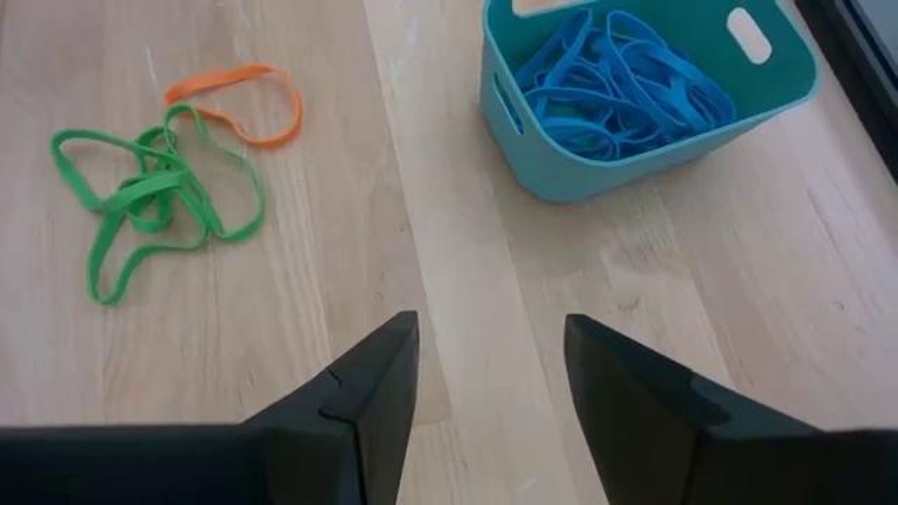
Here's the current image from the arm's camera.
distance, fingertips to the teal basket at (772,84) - 22.5 cm.
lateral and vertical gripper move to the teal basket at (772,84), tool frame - Right: 15.5 cm, then up: 5.6 cm.
